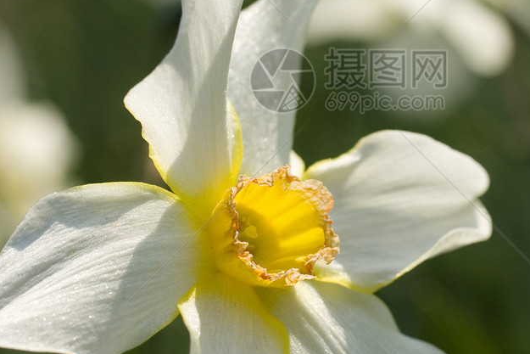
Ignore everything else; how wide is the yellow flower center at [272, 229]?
16 millimetres
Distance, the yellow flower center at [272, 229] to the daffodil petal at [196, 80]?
26 millimetres
